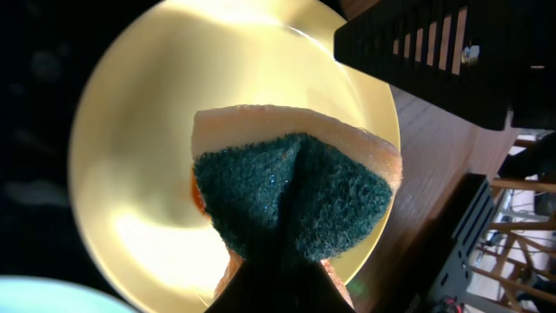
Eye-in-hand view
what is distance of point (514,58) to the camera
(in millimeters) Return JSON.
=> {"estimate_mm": 83}
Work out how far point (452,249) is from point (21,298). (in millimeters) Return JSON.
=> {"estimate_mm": 344}
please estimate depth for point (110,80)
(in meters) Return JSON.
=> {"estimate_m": 0.119}
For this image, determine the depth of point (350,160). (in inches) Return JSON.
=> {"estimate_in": 2.9}
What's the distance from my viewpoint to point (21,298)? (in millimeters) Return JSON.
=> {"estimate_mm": 107}
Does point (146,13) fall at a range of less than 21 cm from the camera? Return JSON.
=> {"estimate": true}
